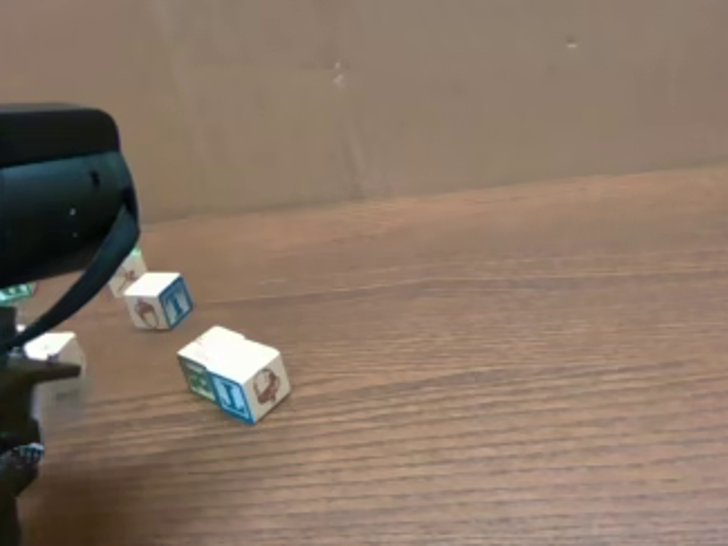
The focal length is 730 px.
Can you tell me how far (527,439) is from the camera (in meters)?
0.357

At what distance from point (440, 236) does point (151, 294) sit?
217mm

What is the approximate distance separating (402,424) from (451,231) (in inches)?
8.57

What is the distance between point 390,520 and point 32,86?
21.26 inches

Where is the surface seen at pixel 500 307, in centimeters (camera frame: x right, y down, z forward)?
(8.7, 2.1, 45.9)

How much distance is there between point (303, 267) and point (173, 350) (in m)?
0.119

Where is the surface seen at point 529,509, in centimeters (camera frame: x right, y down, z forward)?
(7.3, 10.2, 32.1)

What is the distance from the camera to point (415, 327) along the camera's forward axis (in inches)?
18.18

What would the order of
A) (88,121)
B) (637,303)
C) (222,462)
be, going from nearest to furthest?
(88,121) < (222,462) < (637,303)

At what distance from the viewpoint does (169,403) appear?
0.445 meters

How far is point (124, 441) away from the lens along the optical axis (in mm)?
422

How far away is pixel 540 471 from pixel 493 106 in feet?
1.118

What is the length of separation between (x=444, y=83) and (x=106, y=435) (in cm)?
36.4

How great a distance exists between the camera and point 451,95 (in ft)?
1.943

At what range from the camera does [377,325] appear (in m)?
0.471

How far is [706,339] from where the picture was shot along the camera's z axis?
391mm

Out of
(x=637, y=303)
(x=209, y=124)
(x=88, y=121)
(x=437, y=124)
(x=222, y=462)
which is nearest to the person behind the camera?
(x=88, y=121)

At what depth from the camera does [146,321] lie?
527 millimetres

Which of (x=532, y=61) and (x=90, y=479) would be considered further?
(x=532, y=61)

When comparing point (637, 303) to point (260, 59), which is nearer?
point (637, 303)

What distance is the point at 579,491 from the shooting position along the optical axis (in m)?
0.323

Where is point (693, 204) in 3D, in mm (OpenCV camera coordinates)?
(244, -50, 523)

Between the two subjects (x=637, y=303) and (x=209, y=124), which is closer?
(x=637, y=303)
